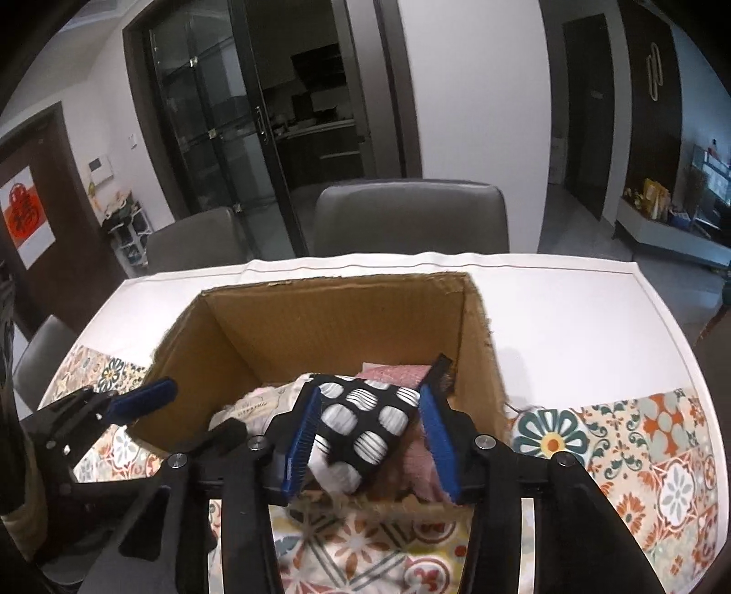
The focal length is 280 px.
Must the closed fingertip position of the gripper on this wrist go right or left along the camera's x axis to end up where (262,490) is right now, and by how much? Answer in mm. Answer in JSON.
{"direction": "left", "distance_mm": 29}

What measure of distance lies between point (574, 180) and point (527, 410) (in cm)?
328.3

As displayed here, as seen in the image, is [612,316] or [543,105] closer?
[612,316]

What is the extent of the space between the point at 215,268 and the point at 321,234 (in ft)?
0.893

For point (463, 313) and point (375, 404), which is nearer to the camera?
point (375, 404)

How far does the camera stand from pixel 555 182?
8.279 ft

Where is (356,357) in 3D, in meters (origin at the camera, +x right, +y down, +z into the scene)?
(-0.012, 0.039, 0.257)

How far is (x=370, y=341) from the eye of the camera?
0.239 meters

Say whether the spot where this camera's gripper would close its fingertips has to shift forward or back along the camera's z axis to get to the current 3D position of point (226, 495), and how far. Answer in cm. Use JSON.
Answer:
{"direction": "back", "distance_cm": 7.6}

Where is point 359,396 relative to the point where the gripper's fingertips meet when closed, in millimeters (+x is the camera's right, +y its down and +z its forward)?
(-8, 15, 45)

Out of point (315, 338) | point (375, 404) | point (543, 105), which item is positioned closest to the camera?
point (375, 404)

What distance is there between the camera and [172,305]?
0.507m

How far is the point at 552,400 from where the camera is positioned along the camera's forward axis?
249 mm

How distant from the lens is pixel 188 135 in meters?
1.161

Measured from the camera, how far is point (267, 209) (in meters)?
1.509

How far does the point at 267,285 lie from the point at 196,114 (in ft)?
5.478

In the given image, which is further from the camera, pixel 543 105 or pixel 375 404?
pixel 543 105

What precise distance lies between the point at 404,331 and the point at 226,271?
0.492m

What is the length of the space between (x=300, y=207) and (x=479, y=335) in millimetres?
2882

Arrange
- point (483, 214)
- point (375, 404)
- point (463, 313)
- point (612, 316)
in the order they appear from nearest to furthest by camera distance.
point (375, 404) → point (463, 313) → point (612, 316) → point (483, 214)

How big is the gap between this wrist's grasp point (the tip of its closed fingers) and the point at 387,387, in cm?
6.0

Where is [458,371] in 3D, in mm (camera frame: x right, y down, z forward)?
(81, 52, 247)

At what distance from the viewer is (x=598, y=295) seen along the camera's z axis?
34.0 cm

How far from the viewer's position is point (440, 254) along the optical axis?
46.7cm

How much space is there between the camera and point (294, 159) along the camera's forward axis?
9.533 feet

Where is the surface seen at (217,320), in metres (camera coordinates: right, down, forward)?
(-0.147, 0.006, 0.244)

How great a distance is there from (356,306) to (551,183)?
3.536 meters
